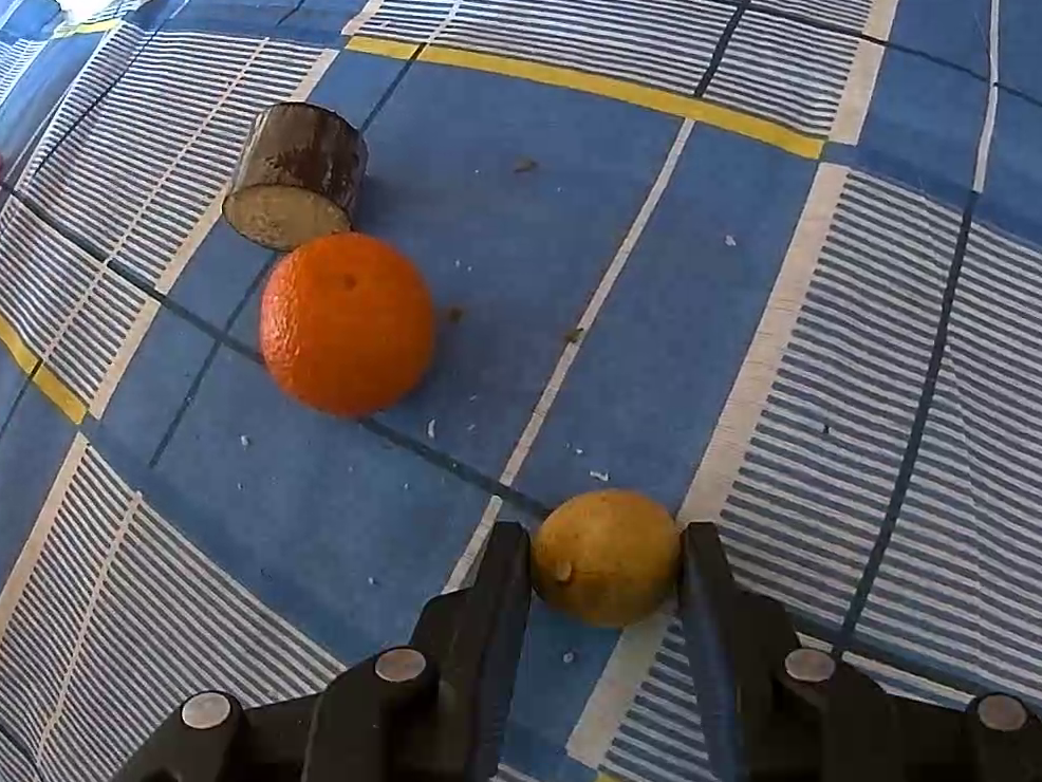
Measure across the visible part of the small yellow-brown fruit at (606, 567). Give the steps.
True size ≈ 2.5 cm
Edge pixels: (606, 489), (606, 626)
Apparent size = 626 - 489 = 137 px
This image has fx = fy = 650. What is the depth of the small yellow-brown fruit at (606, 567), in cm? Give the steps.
Distance = focal length · true size / apparent size = 650 · 2.5 / 137 = 11.9 cm
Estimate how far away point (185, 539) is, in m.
0.14
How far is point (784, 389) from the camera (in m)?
0.13
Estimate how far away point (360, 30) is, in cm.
19.8
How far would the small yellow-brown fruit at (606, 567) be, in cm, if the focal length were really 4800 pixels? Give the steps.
Distance = focal length · true size / apparent size = 4800 · 2.5 / 137 = 87.6 cm
